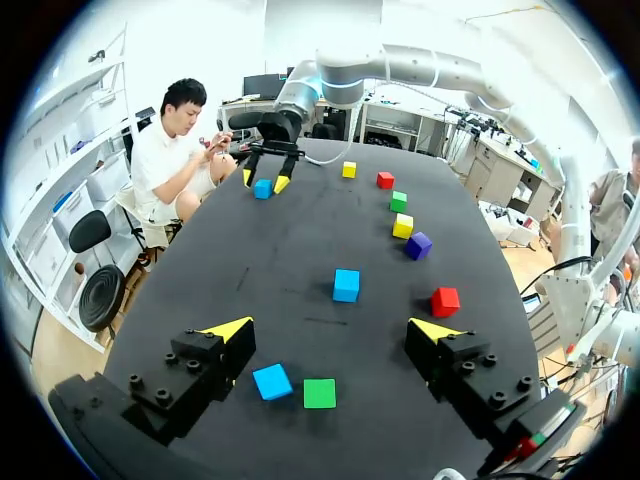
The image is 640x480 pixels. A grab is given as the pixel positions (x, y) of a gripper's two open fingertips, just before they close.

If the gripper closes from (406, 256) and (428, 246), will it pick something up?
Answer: Yes

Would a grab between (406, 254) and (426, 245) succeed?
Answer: Yes

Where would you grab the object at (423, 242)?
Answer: [[405, 261], [434, 248]]

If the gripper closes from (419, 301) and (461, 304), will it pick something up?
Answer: Yes

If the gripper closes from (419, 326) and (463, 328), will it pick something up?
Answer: No

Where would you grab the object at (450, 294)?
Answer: [[430, 285], [448, 328]]

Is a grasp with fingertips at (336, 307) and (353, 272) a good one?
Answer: Yes

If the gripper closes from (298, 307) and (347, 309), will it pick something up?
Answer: No

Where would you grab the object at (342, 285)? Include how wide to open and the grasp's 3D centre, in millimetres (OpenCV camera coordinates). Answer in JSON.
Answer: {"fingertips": [[325, 287], [363, 291]], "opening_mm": 51, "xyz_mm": [20, 60, 275]}

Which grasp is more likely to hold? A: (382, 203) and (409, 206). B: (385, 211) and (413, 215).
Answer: A

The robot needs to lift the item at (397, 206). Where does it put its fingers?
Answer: [[385, 202], [408, 208]]

